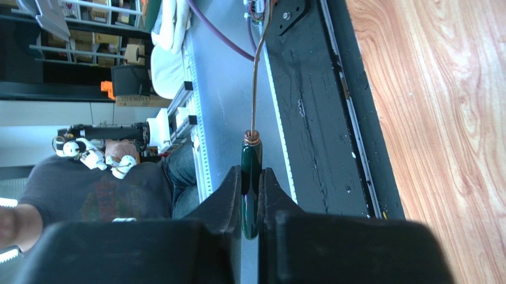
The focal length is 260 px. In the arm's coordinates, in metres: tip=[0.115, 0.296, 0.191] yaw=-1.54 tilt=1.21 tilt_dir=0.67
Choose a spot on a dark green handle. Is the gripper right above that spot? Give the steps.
Dark green handle: at (252, 151)
Going straight down, the gripper lands at: (409, 154)
Gap right in the picture ≈ 0.024 m (as if seen from straight overhead; perspective puts the point's pixel left of the landing spot)
Gap up in the picture ≈ 0.013 m
Picture right, in the arm's axes = (cos(yaw), sin(yaw)) = (cos(-1.54), sin(-1.54)) = (0.031, -1.000)
Picture up, in the arm's axes = (-sin(yaw), cos(yaw)) = (1.000, 0.031)
Move = gap right · picture right + gap up · picture up = 0.024 · (0.031, -1.000) + 0.013 · (1.000, 0.031) = (0.014, -0.024) m
Goal = tip + move = (0.115, 0.296) + (0.014, -0.024) = (0.129, 0.272) m
Distance to move = √(0.014² + (-0.024)²) = 0.028 m
Lined up (within 0.02 m)? 0.028 ≥ 0.02, so no
